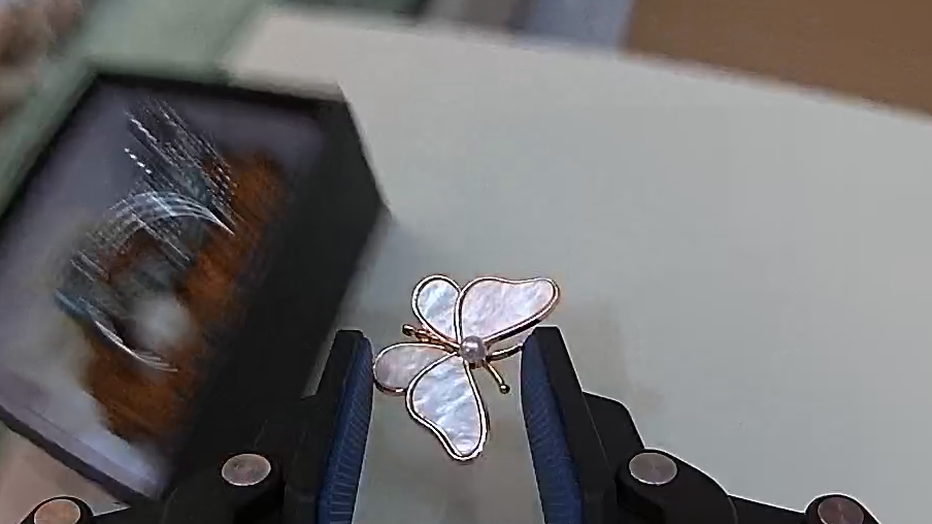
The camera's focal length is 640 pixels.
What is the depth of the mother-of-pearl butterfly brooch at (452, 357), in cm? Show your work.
Physical size ~ 3.8 cm
Opposite edges: (419, 423), (493, 277)
Size in pixels = sqrt((493 - 419)**2 + (423 - 277)**2) = 164 px
Depth = focal length * physical size / size in pixels = 640 * 3.8 / 164 = 14.8 cm
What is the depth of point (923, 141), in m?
0.197
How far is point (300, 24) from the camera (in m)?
0.290
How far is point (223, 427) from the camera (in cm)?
14.7
